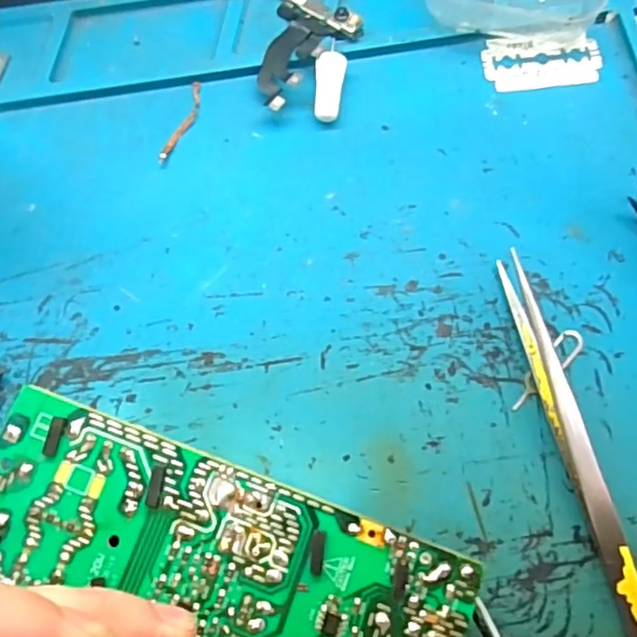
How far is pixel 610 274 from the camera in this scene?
0.679ft

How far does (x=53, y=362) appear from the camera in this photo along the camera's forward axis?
0.195 metres

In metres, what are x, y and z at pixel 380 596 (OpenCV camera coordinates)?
(0.016, 0.071, 0.159)

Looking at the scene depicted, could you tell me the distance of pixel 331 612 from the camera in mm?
158

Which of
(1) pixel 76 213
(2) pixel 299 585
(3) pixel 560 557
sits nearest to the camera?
(2) pixel 299 585

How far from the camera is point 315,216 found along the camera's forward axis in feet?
0.690

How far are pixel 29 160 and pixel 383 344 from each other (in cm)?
13.9

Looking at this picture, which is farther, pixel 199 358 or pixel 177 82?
pixel 177 82

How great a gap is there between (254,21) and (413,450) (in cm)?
16.3

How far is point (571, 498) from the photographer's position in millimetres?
188

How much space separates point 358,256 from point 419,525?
0.087 metres

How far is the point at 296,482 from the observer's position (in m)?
0.188

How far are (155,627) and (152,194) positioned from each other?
0.137m

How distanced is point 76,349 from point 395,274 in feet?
0.350

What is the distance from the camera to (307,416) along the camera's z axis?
19.3cm

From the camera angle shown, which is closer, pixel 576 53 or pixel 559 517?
pixel 559 517

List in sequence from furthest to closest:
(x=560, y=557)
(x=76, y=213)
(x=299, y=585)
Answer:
(x=76, y=213)
(x=560, y=557)
(x=299, y=585)

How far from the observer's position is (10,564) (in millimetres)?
159

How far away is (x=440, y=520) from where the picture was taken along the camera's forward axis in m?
0.186

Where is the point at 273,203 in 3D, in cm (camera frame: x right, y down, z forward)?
(-1.6, -4.0, 21.1)

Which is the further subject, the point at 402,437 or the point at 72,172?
the point at 72,172

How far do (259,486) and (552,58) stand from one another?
0.602 feet

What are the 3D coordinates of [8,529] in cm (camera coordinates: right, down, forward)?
(-8.2, 5.5, 16.1)
